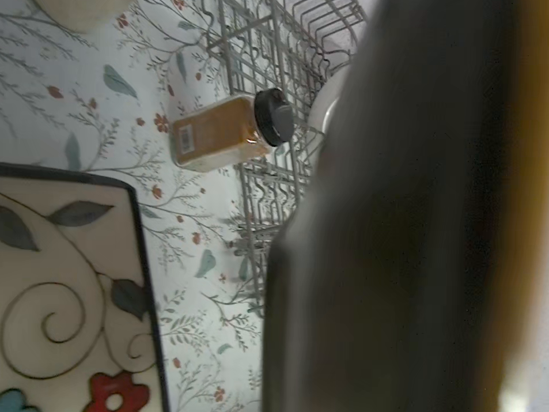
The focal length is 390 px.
how long the orange spice jar located at (237, 128) is?
112 millimetres
